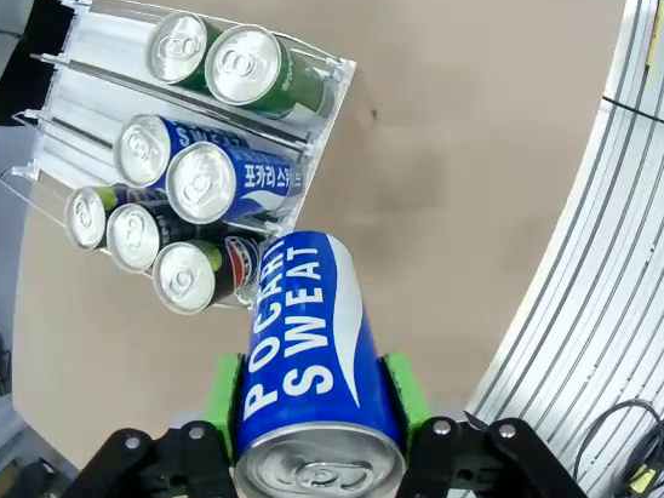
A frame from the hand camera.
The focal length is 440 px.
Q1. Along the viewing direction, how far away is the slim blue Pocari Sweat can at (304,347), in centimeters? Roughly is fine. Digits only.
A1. 13

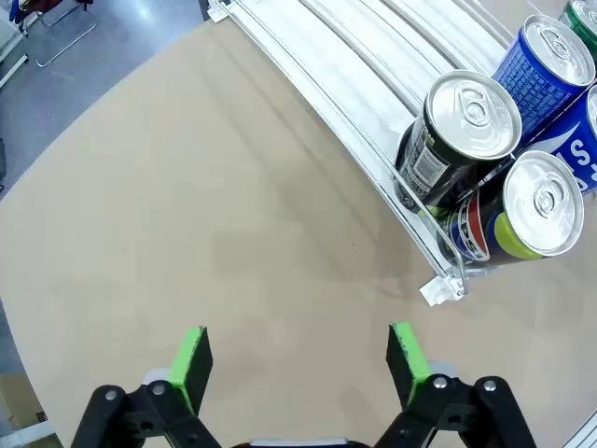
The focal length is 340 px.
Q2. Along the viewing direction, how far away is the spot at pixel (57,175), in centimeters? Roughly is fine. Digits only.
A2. 31

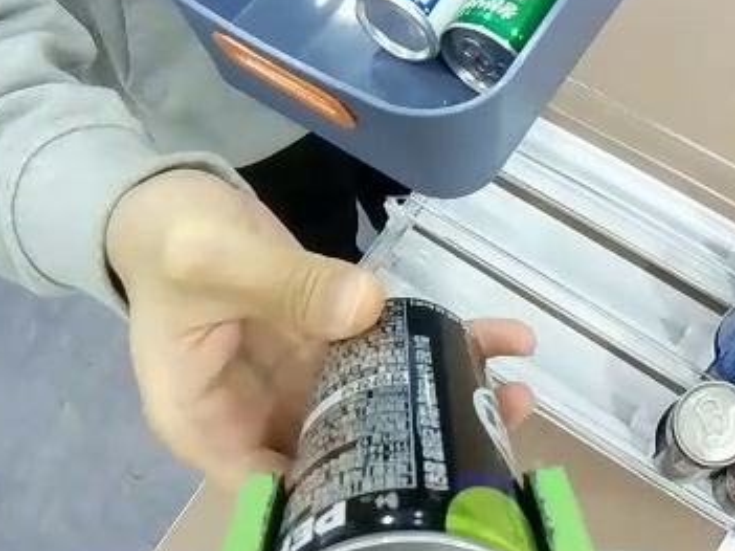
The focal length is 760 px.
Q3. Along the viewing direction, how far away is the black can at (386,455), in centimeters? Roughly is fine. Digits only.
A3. 13

